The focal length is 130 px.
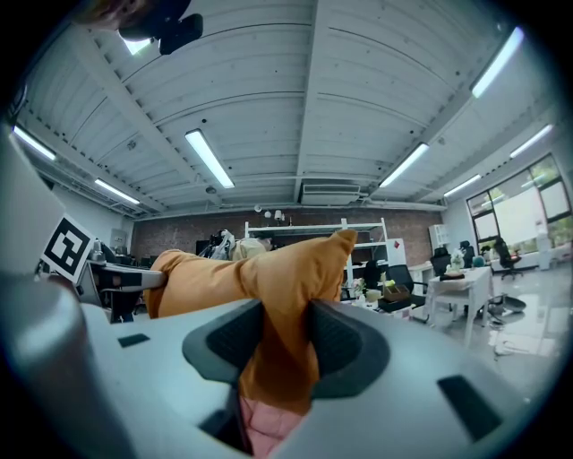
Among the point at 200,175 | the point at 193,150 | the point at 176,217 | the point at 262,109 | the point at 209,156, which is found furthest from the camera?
the point at 176,217

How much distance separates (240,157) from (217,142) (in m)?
0.448

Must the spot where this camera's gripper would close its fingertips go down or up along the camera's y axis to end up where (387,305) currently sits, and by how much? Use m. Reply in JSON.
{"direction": "down", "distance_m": 0.595}

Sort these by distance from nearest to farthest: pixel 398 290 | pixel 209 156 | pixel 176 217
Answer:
pixel 398 290, pixel 209 156, pixel 176 217

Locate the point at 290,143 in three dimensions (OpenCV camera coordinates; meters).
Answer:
(0.046, -1.312, 1.831)

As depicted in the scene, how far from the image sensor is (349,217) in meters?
3.317

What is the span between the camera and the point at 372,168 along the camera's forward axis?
7.624 feet

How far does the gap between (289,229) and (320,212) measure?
117.7 centimetres

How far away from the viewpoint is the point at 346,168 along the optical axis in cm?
241.2

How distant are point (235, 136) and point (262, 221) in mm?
1952

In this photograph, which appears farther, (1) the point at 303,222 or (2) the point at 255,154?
(1) the point at 303,222

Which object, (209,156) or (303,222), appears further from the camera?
(303,222)

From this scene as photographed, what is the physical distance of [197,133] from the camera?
109.6 cm

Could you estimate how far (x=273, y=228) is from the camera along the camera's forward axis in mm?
2538

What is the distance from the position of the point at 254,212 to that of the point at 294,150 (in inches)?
71.83

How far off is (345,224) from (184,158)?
317.9 cm

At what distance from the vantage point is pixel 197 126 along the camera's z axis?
132.2cm

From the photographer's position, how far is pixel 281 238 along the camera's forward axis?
3086 mm

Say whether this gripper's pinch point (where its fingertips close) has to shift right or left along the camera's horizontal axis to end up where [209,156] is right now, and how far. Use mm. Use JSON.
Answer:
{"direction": "left", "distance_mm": 986}

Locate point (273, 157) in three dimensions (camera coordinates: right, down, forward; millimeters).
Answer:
(-233, -1231, 2090)

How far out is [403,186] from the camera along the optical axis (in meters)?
2.871

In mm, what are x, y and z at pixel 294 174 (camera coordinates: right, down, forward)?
(130, -1115, 2543)

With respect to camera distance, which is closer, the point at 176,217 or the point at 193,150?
the point at 193,150

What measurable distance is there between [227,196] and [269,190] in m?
1.090

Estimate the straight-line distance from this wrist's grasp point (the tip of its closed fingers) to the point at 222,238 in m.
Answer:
0.972

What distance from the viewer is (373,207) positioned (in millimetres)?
3287

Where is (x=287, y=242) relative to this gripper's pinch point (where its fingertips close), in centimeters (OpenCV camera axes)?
(1.5, 21.0, 295.4)
